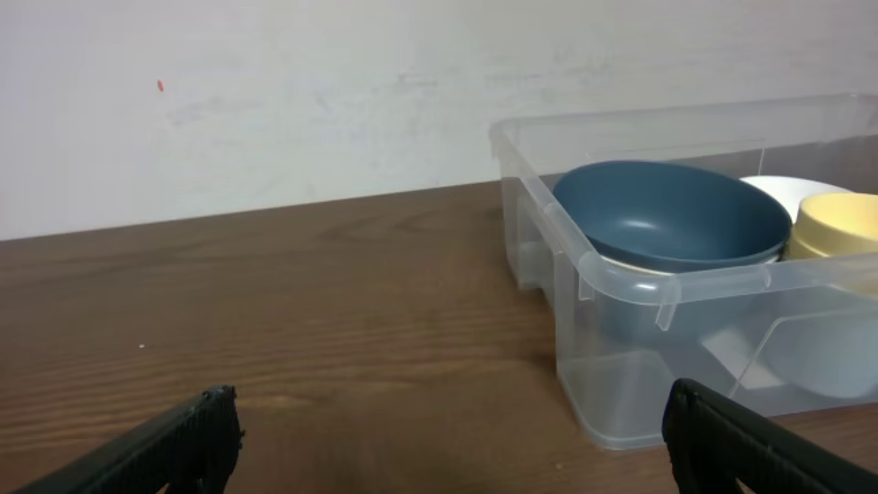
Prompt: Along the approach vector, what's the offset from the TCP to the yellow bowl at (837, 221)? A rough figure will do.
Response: 16 cm

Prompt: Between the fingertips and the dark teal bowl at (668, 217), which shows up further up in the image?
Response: the dark teal bowl at (668, 217)

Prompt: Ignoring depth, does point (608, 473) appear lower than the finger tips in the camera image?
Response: yes

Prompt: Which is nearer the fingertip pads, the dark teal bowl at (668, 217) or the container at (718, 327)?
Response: the container

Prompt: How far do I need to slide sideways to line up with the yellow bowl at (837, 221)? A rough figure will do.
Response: right: 22 cm

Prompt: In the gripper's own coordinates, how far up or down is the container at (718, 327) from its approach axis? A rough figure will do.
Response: down: 5 cm

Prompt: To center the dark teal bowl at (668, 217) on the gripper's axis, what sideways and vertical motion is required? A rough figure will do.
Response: right: 20 cm; down: 8 cm

